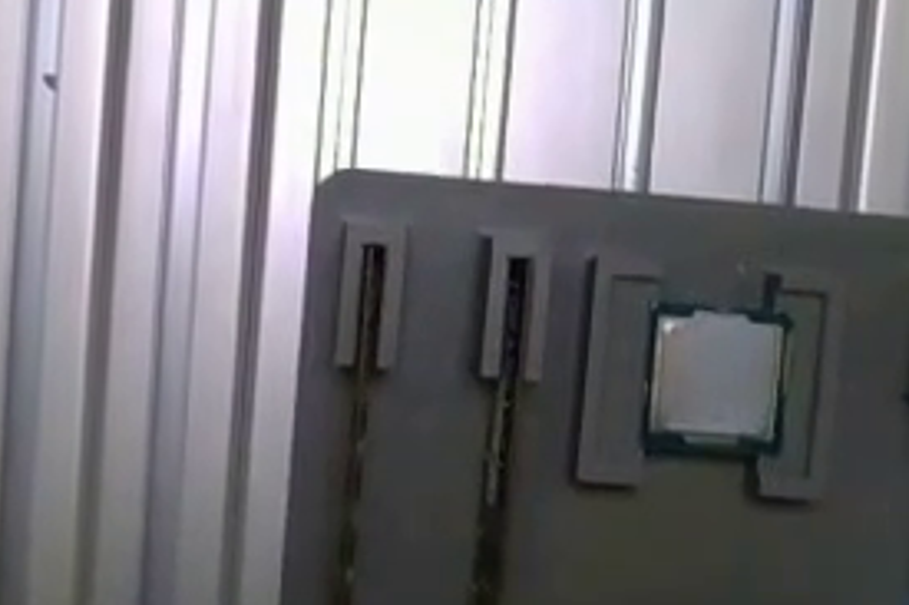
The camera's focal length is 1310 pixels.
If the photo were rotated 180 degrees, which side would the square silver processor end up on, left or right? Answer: Left.
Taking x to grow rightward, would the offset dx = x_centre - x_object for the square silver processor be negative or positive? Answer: Negative.
